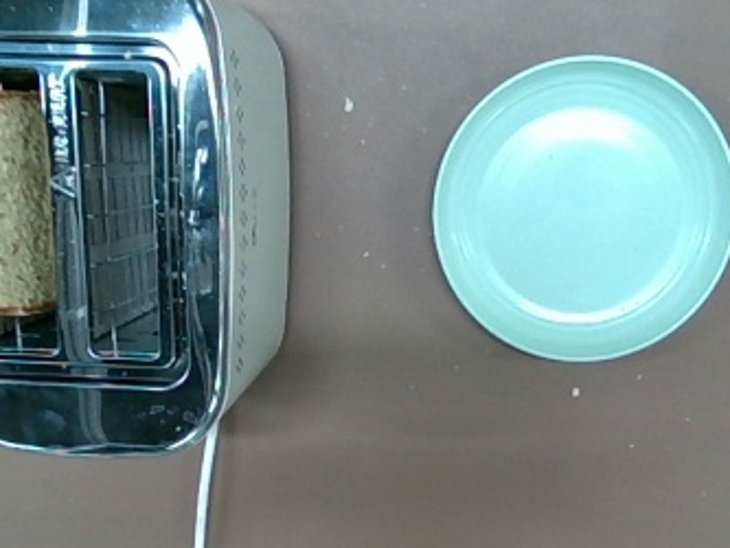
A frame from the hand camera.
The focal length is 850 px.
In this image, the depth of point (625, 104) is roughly 55.5 centimetres.
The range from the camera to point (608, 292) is 57.7 centimetres.
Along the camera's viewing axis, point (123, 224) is 46.4 centimetres out.
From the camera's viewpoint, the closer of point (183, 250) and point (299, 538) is point (183, 250).
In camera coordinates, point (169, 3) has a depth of 40.6 centimetres.
